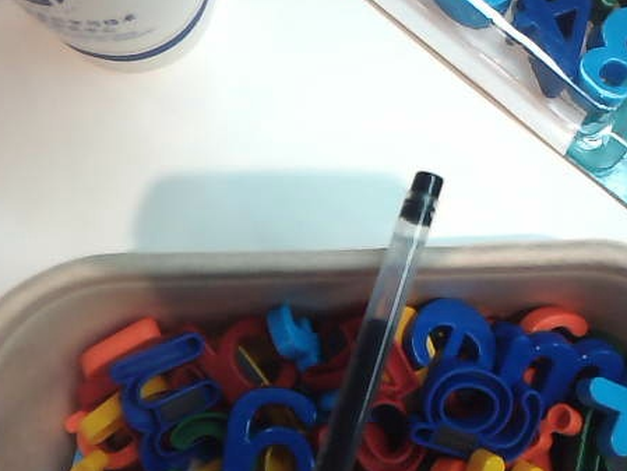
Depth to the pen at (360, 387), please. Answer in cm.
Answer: 13.3 cm
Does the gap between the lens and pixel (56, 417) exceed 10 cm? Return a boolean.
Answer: true
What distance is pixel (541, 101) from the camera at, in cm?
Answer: 20.1 cm
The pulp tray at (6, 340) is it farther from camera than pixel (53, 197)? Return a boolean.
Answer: false
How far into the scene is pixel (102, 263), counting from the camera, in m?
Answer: 0.147 m
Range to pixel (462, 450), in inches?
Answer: 6.0 in
